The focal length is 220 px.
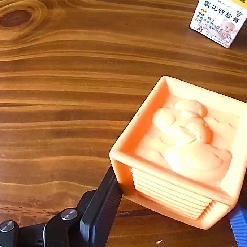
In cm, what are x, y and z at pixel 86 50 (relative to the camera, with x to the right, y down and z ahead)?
(-3.4, -6.1, 18.3)

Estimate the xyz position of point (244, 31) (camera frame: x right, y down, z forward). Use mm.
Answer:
(127, -100, 199)

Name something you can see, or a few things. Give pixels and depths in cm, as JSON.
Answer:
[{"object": "varnished wooden desk", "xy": [41, 76], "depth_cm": 17.4}, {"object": "square orange plastic block", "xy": [186, 141], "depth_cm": 8.3}, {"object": "yellow-and-white cardboard carton", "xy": [224, 15], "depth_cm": 15.8}]

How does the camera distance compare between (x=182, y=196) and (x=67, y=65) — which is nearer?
(x=182, y=196)

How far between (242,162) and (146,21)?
16.8 centimetres

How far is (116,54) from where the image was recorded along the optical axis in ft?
0.596

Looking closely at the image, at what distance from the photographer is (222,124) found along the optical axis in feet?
0.290

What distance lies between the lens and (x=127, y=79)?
0.173 m

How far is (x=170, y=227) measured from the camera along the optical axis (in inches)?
5.20

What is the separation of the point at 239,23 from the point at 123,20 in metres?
0.108

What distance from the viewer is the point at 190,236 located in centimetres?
12.9

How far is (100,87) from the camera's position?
170 mm

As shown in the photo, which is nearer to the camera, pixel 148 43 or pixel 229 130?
pixel 229 130

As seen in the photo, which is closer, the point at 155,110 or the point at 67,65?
the point at 155,110

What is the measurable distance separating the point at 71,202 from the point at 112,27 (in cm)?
15.3

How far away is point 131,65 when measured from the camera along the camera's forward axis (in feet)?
0.581

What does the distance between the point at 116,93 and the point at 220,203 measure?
0.379 ft

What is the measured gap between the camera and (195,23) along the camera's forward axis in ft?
0.611
